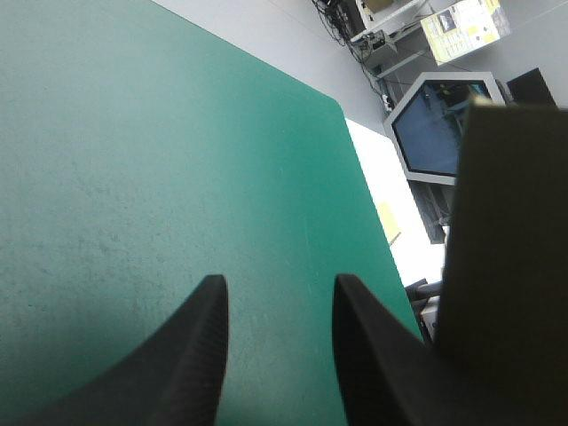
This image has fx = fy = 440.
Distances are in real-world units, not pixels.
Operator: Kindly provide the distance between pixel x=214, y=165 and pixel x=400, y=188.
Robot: 143 centimetres
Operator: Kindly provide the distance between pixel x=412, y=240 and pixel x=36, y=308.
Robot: 153 centimetres
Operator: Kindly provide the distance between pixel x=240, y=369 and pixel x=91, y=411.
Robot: 42 centimetres
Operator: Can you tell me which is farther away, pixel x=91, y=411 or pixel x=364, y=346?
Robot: pixel x=364, y=346
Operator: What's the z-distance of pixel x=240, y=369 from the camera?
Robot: 45 centimetres
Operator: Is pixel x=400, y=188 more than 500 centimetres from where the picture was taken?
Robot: no
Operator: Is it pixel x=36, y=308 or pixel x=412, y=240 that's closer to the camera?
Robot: pixel x=36, y=308
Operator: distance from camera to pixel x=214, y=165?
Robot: 54 centimetres
